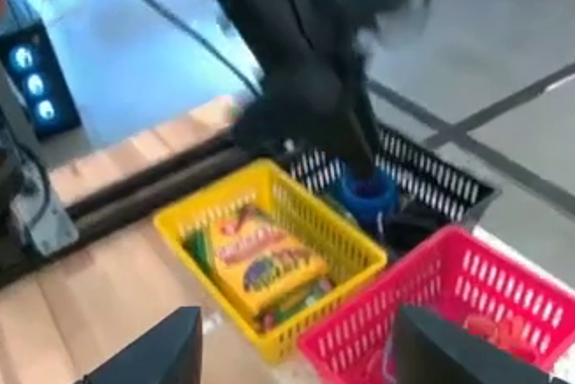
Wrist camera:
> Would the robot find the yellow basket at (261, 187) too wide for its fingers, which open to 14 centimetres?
no
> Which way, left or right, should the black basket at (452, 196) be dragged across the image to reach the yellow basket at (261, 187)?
left
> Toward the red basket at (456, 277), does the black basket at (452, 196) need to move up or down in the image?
down
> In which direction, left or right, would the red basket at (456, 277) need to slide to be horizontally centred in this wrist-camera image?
left
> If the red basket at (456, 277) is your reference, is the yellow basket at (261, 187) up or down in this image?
up
